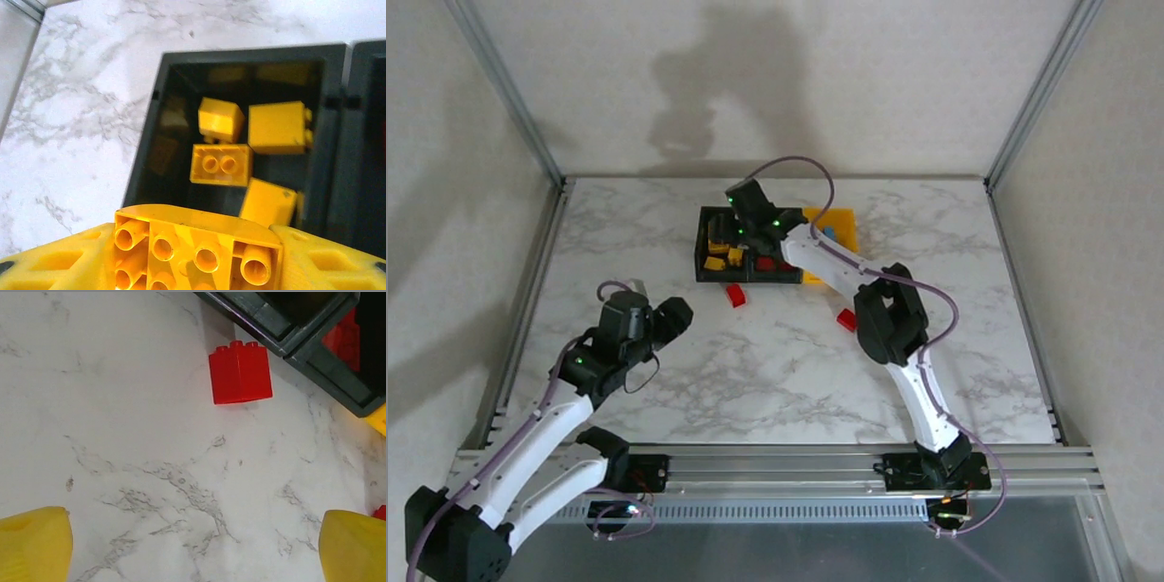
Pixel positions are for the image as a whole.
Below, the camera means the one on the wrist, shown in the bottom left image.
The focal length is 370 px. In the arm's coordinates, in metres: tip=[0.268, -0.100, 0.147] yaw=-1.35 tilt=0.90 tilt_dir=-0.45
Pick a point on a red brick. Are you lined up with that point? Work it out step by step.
Red brick: at (240, 372)
Where the gripper would land, going straight down: (41, 494)
Error right in the image ~ 0.120 m
Error up in the image ~ 0.082 m
Image right, in the arm's axes = (cos(yaw), sin(yaw)) = (cos(-1.35), sin(-1.35)) = (0.219, -0.976)
Image up, in the arm's axes = (-sin(yaw), cos(yaw)) = (0.976, 0.219)
Move = error right * image right + error up * image up = 0.120 * (0.219, -0.976) + 0.082 * (0.976, 0.219) = (0.106, -0.099) m
New position = tip + move = (0.268, -0.100) + (0.106, -0.099) = (0.374, -0.199) m
Distance to move = sqrt(0.106**2 + (-0.099)**2) = 0.145 m
Lined up (within 0.02 m)? 0.145 >= 0.02, so no
